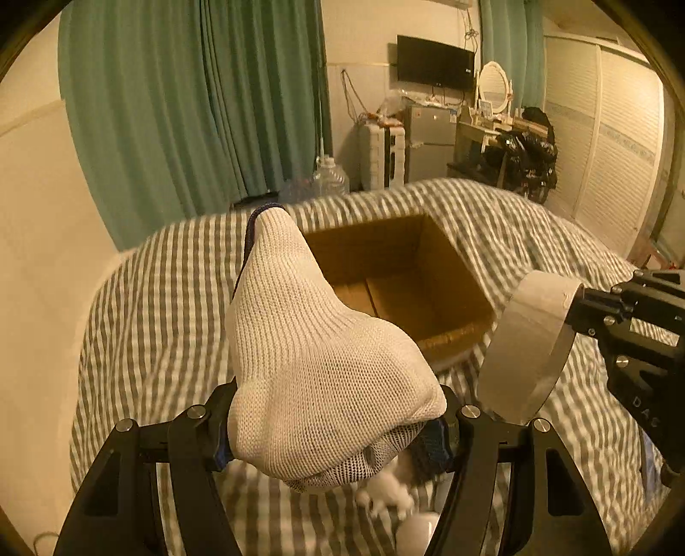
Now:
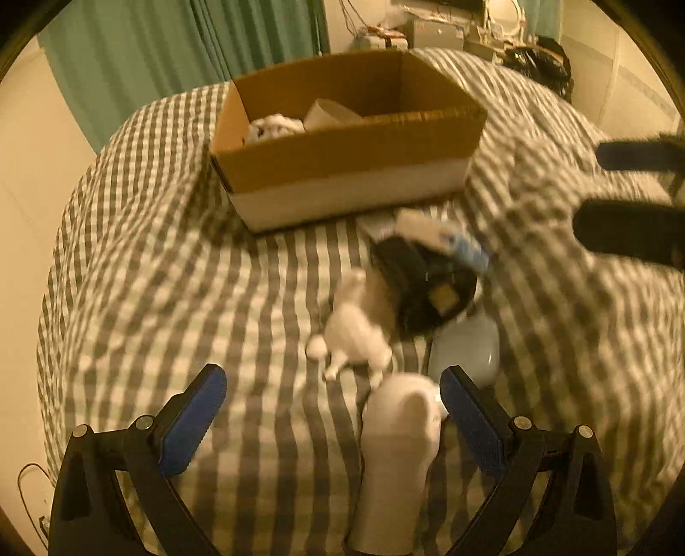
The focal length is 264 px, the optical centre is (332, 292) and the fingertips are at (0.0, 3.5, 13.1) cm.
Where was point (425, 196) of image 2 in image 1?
[437, 371]
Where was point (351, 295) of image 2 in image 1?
[387, 468]
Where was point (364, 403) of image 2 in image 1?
[396, 529]
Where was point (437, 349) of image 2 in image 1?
[440, 491]
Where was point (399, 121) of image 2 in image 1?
[431, 346]
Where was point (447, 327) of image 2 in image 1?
[447, 478]
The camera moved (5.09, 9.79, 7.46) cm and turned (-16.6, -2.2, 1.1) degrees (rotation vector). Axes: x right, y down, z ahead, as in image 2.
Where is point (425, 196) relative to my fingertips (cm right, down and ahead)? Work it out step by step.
In image 1: (437, 371)
Lens distortion: too large to triangulate
Depth by eye ~ 22.4 cm
Right of the camera ~ 8.7 cm
Down from the camera ~ -9.0 cm
From the fingertips = (right, down, depth) - fingertips = (8.7, -9.0, 22.4) - (0.0, 3.5, 13.1) = (8.7, -12.5, 9.3) cm
Between the fingers? no
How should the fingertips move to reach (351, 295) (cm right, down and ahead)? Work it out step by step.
In image 1: (387, 468)
Lens distortion: too large to triangulate
Depth by eye ~ 17.0 cm
Right of the camera = (x - centre x) * depth / focal length = (351 - 332) * 17.0 / 264 = 1.2 cm
Down from the camera = (y - centre y) * depth / focal length = (295 - 292) * 17.0 / 264 = 0.2 cm
From the fingertips = (right, down, depth) - fingertips = (1.2, 0.2, 17.0) - (0.0, 3.5, 13.1) = (1.2, -3.3, 3.9) cm
Between the fingers? no
